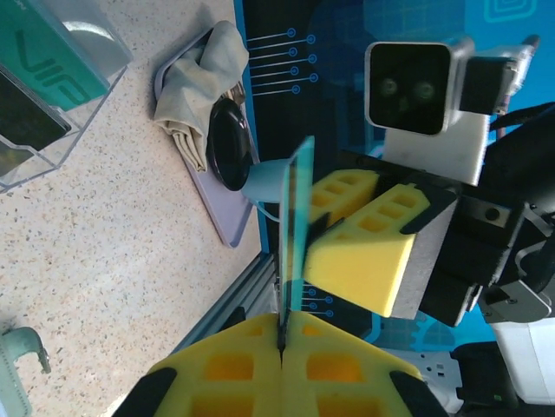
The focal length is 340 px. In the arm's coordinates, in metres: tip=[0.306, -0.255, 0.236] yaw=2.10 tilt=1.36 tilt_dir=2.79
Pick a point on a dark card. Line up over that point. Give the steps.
Dark card: at (26, 130)
Where the gripper would land: left of the picture
Error right in the picture ≈ 0.046 m
Error up in the picture ≈ 0.103 m
Picture right, in the arm's axes = (cos(yaw), sin(yaw)) = (cos(2.10), sin(2.10)) = (-0.505, 0.863)
Picture up, in the arm's axes = (-sin(yaw), cos(yaw)) = (-0.863, -0.505)
Move = error right × picture right + error up × picture up = 0.046 × (-0.505, 0.863) + 0.103 × (-0.863, -0.505) = (-0.112, -0.012) m
Target = tip + move = (0.306, -0.255) + (-0.112, -0.012) = (0.194, -0.267) m
Distance to move = √((-0.112)² + (-0.012)²) = 0.113 m
Lined up before moving (within 0.02 m)? 0.113 ≥ 0.02, so no
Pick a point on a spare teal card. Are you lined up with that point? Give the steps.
Spare teal card: at (43, 48)
Where the gripper would land: left of the picture
Error right in the picture ≈ 0.039 m
Error up in the picture ≈ 0.152 m
Picture right, in the arm's axes = (cos(yaw), sin(yaw)) = (cos(2.10), sin(2.10)) = (-0.505, 0.863)
Picture up, in the arm's axes = (-sin(yaw), cos(yaw)) = (-0.863, -0.505)
Move = error right × picture right + error up × picture up = 0.039 × (-0.505, 0.863) + 0.152 × (-0.863, -0.505) = (-0.151, -0.043) m
Target = tip + move = (0.306, -0.255) + (-0.151, -0.043) = (0.155, -0.298) m
Distance to move = √((-0.151)² + (-0.043)²) = 0.157 m
Lined up (within 0.02 m)? 0.157 ≥ 0.02, so no
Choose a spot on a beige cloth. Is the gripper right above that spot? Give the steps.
Beige cloth: at (195, 87)
Where the gripper would land: left of the picture
Error right in the picture ≈ 0.233 m
Error up in the picture ≈ 0.239 m
Picture right, in the arm's axes = (cos(yaw), sin(yaw)) = (cos(2.10), sin(2.10)) = (-0.505, 0.863)
Picture up, in the arm's axes = (-sin(yaw), cos(yaw)) = (-0.863, -0.505)
Move = error right × picture right + error up × picture up = 0.233 × (-0.505, 0.863) + 0.239 × (-0.863, -0.505) = (-0.324, 0.080) m
Target = tip + move = (0.306, -0.255) + (-0.324, 0.080) = (-0.018, -0.175) m
Distance to move = √((-0.324)² + 0.080²) = 0.334 m
Lined up (within 0.02 m)? 0.334 ≥ 0.02, so no
